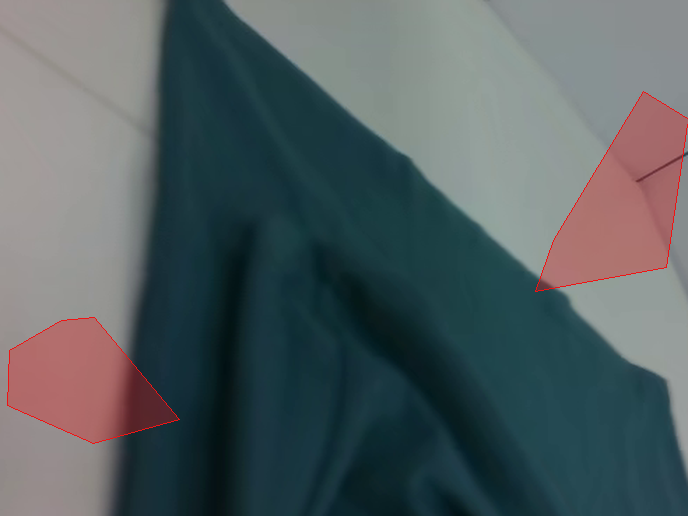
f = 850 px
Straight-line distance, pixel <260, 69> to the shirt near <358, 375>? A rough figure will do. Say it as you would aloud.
seven inches
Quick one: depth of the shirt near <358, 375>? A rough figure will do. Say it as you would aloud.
fourteen inches
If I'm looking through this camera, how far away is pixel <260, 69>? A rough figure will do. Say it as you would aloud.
seventeen inches
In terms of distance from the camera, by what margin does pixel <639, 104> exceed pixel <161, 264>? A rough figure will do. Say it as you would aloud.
thirty inches
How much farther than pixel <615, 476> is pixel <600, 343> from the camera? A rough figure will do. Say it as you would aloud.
four inches
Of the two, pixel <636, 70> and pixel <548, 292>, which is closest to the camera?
pixel <548, 292>
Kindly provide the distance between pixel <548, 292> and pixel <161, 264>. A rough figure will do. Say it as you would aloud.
fifteen inches
